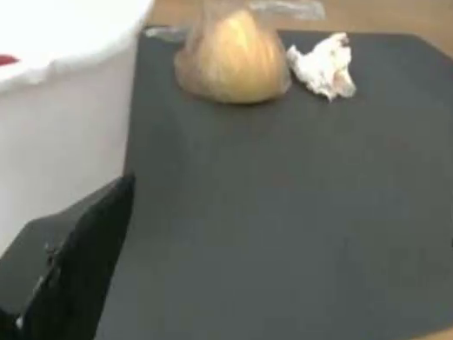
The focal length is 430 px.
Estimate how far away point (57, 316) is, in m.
0.087
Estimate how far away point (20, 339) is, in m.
0.075
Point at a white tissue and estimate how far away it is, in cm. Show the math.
Pixel: (322, 69)
Edge pixels: (298, 78), (348, 63)
Span in pixels = sqrt((348 - 298)**2 + (78 - 63)**2) = 52 px
True span ~ 5.0 cm
Distance from the camera = focal length * true span / span in pixels = 430 * 5.0 / 52 = 41.3 cm
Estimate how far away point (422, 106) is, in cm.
42.2
